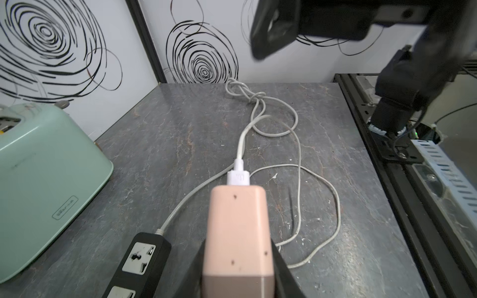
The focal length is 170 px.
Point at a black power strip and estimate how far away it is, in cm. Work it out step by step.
Position in the image: (136, 276)
Edge pixels: (121, 261), (158, 280)
Span in pixels = √((158 − 121)² + (280 − 261)²) = 42 px
True span ≈ 5.7 cm
Depth = focal length × true span ÷ span in pixels = 170 × 5.7 ÷ 42 = 23.1 cm
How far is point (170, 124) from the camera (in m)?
0.504
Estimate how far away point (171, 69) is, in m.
0.752
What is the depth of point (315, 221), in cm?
26.9
